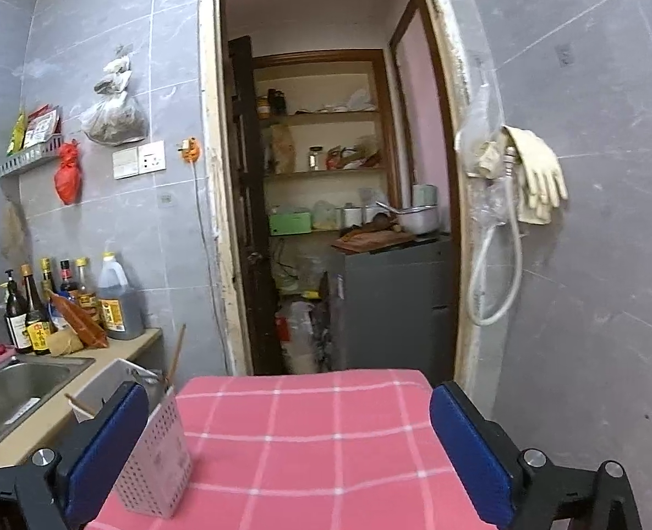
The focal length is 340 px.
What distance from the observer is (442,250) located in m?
1.337

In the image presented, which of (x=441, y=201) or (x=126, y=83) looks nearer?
(x=126, y=83)

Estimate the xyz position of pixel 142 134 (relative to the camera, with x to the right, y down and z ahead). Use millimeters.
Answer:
(-507, -384, 812)

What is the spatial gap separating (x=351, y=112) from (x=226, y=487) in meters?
2.178

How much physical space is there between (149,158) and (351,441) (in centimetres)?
87.0

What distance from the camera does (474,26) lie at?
793mm

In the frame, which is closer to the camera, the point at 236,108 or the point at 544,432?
the point at 544,432

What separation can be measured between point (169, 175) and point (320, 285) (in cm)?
126.2

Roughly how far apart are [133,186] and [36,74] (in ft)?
2.303

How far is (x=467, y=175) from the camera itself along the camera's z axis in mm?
895

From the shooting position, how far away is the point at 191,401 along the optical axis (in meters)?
0.535

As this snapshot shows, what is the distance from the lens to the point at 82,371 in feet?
2.041

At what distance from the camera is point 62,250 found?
86.7 centimetres

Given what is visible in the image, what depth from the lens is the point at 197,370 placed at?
956mm

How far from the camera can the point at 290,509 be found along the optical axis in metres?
0.315

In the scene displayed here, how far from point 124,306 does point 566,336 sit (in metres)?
1.156

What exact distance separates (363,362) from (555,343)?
0.841 m

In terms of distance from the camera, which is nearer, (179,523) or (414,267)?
(179,523)

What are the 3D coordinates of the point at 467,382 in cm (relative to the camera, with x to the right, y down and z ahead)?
(47.6, 37.4, 99.8)

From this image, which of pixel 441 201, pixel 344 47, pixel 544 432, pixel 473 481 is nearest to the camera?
pixel 473 481

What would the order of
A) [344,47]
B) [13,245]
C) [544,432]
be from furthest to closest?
[344,47] → [13,245] → [544,432]

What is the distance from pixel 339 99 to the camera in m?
2.142

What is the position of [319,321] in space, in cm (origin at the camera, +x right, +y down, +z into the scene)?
(-3.6, 32.9, 195.6)
